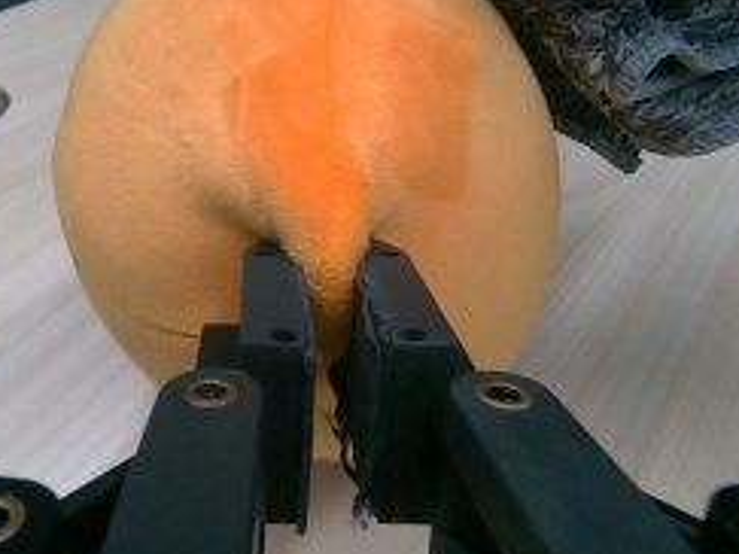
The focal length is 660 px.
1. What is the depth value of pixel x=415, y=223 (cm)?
It's 10.6 cm away.
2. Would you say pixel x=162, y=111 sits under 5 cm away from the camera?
No.
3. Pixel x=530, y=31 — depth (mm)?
Pixel x=530, y=31 sits about 162 mm away.
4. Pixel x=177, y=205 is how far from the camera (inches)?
3.7 in, roughly.
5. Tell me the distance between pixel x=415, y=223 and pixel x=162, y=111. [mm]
The distance is about 42 mm.
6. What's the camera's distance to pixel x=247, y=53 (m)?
Approximately 0.093 m.
